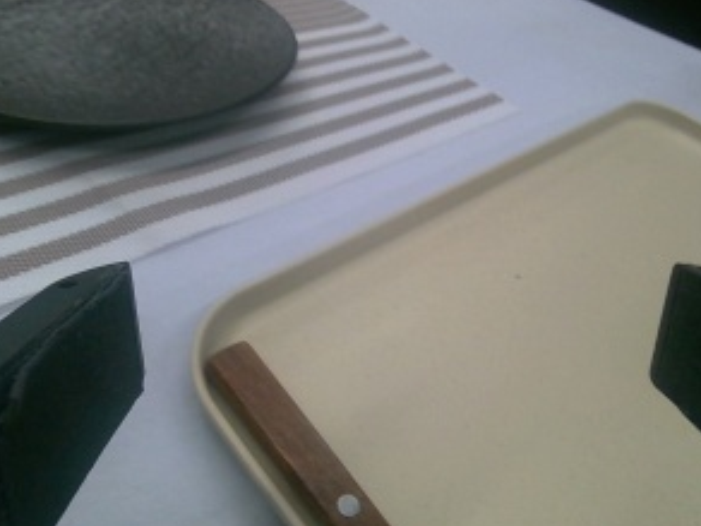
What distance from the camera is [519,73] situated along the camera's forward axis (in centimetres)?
40.7

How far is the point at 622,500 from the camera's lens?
0.169 metres

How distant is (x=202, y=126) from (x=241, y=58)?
0.057 meters

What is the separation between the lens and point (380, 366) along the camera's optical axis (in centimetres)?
18.8

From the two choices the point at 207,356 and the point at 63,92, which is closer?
the point at 207,356

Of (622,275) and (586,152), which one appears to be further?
(586,152)

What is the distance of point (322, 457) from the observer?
146 mm

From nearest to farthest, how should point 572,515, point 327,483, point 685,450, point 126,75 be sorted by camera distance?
point 327,483 → point 572,515 → point 685,450 → point 126,75

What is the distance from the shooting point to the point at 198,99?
0.265m

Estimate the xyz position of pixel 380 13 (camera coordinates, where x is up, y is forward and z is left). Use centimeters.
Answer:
(20.9, 44.0, -2.5)

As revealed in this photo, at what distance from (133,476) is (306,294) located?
0.286ft

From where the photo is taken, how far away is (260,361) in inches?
6.47

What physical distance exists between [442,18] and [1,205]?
0.385 m

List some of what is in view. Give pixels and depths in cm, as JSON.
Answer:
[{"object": "dark round plate", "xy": [82, 42], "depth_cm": 29.9}, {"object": "beige tray", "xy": [555, 332], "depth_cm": 21.6}, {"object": "brown wooden handle", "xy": [298, 455], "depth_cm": 14.5}]

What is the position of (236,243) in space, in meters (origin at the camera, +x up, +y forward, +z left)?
(0.008, 0.220, 0.048)

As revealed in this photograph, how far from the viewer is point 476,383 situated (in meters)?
0.191

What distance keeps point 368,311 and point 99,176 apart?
0.445ft

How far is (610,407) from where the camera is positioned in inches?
7.65
